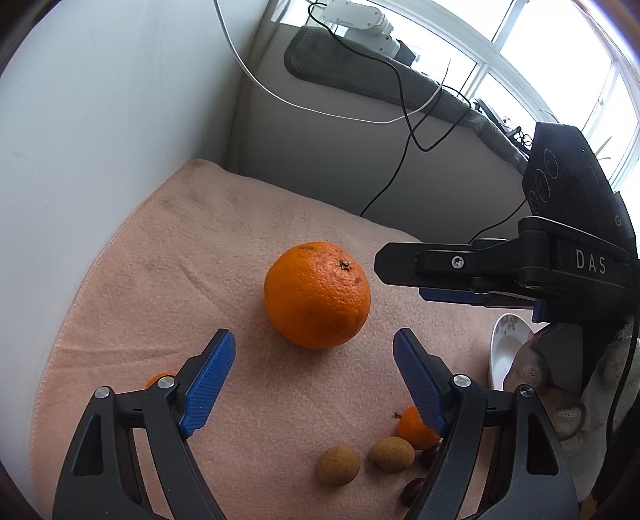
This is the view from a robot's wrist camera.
- Would you say pixel (430, 80) sits under 20 in away from the camera?
- yes
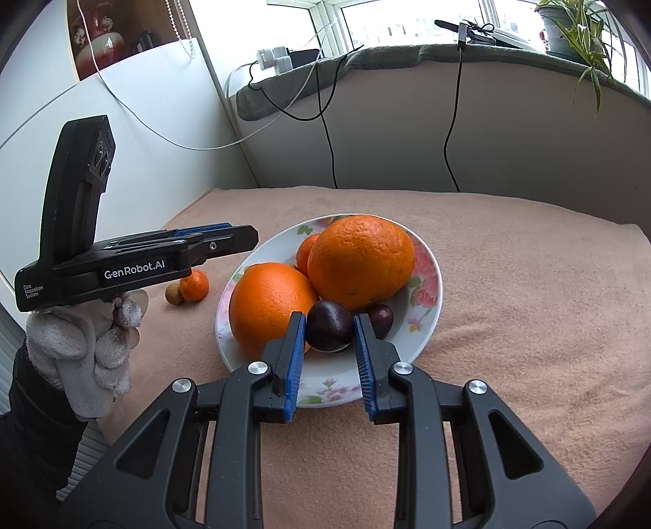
- Would you say pixel (469, 100) sits under 6 in away from the camera?
- no
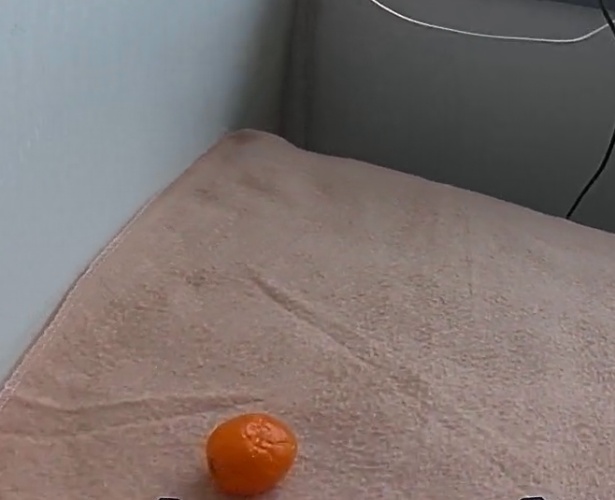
- Would you say pixel (511, 27) sits under 40 in away from the camera?
- yes
